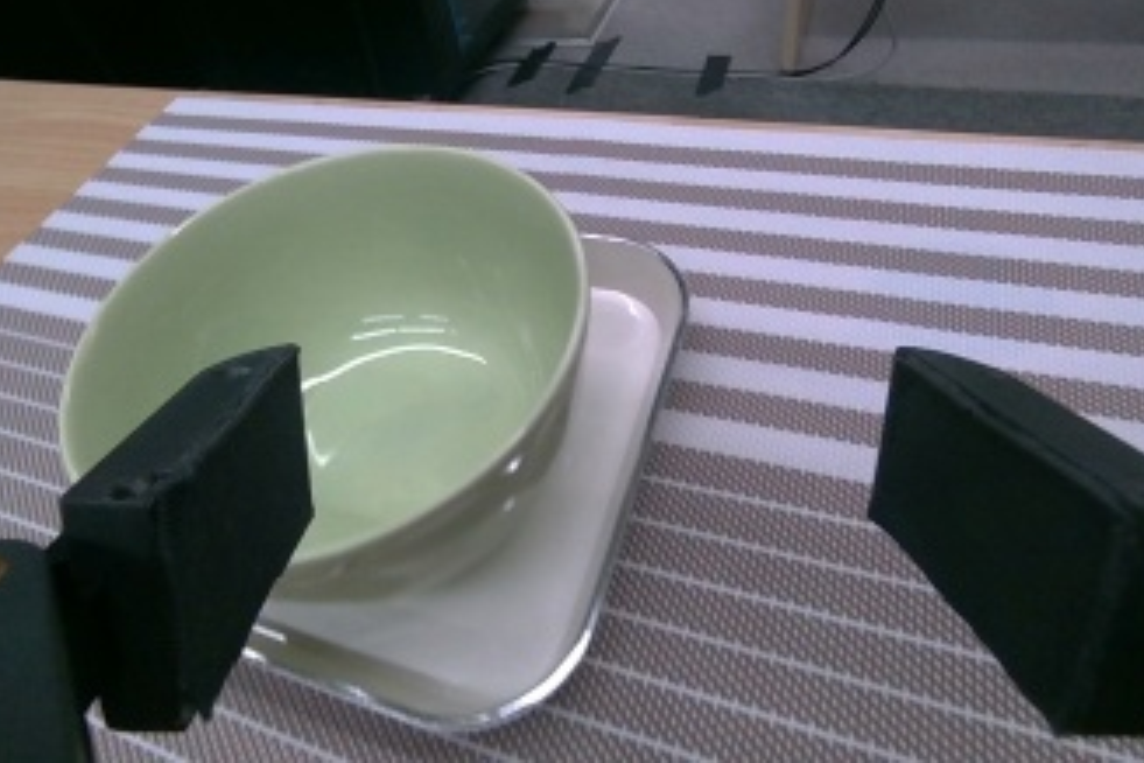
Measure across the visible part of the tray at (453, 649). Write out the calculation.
True span ≈ 11.9 cm
Edge pixels: (363, 703), (676, 340)
Span in the image = √((676 − 363)² + (703 − 340)²) = 479 px
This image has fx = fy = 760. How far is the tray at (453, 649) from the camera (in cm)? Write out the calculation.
Distance = focal length × true span ÷ span in the image = 760 × 11.9 ÷ 479 = 18.9 cm
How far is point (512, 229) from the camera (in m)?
0.204
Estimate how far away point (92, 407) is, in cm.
17.5
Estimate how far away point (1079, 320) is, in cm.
21.6
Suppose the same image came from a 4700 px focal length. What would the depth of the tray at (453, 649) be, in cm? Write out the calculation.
Distance = focal length × true span ÷ span in the image = 4700 × 11.9 ÷ 479 = 116.8 cm
